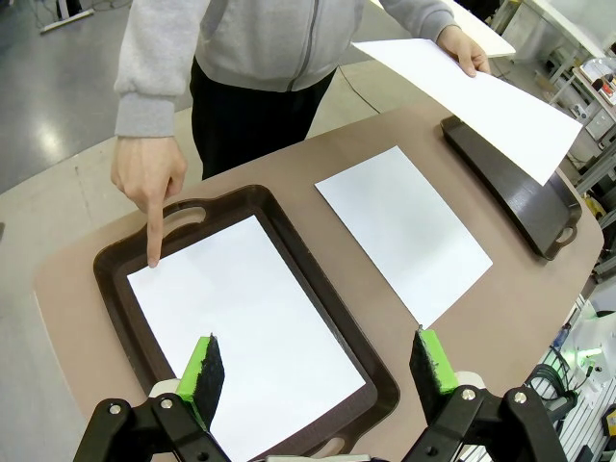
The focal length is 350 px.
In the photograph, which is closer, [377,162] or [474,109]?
[474,109]

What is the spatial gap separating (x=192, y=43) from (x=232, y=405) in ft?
1.50

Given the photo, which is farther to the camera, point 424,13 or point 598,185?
point 598,185

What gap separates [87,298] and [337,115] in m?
1.83

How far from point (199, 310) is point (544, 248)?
0.69 metres

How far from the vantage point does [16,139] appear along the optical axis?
143.3cm

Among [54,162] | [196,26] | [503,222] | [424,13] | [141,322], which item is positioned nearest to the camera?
[196,26]

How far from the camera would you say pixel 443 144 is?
2.318 ft

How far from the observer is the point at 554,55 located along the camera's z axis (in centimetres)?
345.1

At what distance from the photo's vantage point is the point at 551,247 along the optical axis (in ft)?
2.10

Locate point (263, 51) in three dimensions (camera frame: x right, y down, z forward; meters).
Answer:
(-0.077, -0.315, 0.542)

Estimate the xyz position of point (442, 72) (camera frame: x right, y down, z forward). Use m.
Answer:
(0.191, -0.229, 0.432)

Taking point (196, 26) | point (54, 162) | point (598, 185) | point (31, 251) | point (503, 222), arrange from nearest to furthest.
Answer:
point (196, 26) < point (503, 222) < point (31, 251) < point (54, 162) < point (598, 185)

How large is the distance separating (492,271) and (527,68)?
3.94 metres

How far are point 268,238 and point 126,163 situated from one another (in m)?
0.23

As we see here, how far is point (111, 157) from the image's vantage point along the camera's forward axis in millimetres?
1509

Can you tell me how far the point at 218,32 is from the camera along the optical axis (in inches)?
19.83

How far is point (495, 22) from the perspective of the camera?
2.88 metres

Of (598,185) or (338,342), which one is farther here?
(598,185)

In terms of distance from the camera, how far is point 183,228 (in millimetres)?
493

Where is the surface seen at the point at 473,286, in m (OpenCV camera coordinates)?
(0.291, 0.093, 0.561)

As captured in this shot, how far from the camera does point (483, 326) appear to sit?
0.53 meters

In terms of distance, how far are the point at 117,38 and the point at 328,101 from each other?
5.306 ft
